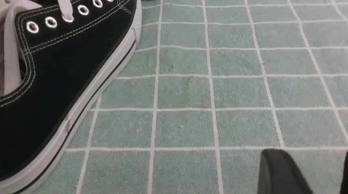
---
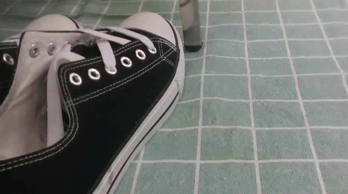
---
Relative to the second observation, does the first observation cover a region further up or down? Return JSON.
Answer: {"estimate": "down"}
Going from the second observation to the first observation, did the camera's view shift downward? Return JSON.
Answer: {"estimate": "yes"}
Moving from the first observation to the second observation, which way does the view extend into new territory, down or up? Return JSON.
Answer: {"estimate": "up"}
